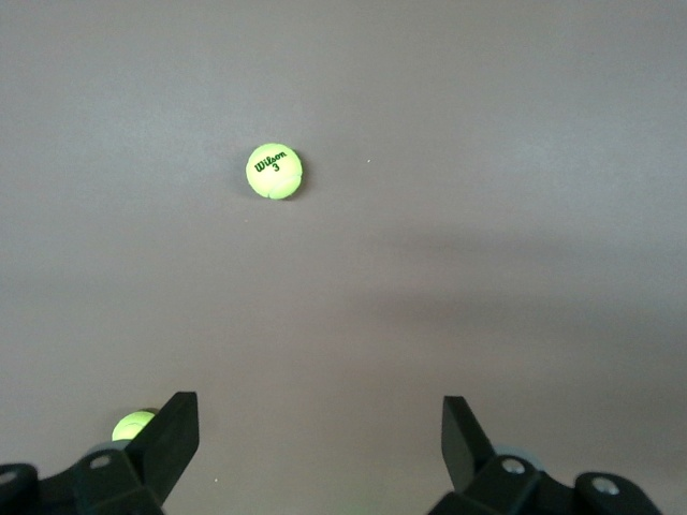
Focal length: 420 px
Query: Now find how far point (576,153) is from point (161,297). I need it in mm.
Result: 608 millimeters
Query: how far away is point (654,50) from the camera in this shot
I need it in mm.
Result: 541 millimeters
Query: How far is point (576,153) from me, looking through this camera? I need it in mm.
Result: 562 millimeters
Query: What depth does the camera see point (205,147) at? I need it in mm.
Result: 549 millimeters
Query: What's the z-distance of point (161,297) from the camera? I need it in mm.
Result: 584 millimeters
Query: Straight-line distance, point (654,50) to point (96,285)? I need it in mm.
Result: 816 millimeters
